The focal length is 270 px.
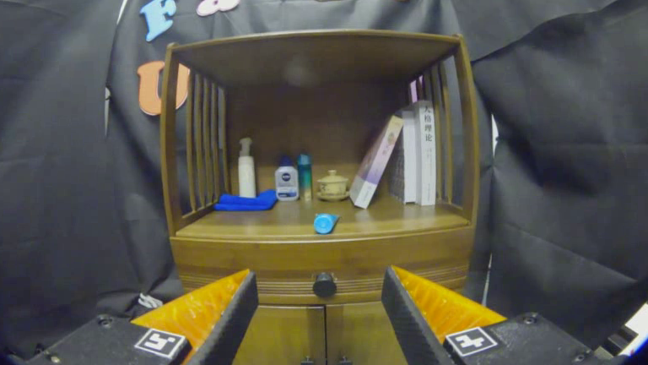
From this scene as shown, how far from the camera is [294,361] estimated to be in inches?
17.93

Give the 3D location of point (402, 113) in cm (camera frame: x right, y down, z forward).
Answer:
(18.7, -18.4, 60.3)

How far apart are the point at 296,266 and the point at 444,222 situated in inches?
10.80

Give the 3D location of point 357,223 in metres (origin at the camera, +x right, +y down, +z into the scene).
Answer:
(0.062, 0.088, 0.502)

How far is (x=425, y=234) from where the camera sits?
0.43 m

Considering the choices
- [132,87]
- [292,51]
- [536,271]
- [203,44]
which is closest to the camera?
[203,44]

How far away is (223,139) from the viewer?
730 mm

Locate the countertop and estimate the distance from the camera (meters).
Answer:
[382, 218], 0.521 meters

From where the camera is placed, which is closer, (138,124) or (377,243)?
(377,243)

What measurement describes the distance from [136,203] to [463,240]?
1280 millimetres

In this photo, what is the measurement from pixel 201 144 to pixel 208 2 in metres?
1.05

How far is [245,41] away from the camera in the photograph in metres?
0.41

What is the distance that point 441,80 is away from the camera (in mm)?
510

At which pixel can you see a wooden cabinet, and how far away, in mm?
(323,230), 433 mm

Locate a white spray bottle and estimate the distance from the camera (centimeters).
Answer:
(246, 169), 72.8 centimeters

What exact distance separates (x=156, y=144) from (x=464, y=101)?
117.8 centimetres

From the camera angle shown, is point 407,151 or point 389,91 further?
point 389,91

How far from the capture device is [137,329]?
6.4cm

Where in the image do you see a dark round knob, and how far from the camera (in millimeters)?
(325, 284), 397 millimeters

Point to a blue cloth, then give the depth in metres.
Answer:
[245,202], 0.637 metres

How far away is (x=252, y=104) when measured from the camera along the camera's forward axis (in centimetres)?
74.6

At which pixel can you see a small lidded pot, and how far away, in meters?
(332,185), 0.703 meters

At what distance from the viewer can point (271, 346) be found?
1.476 ft
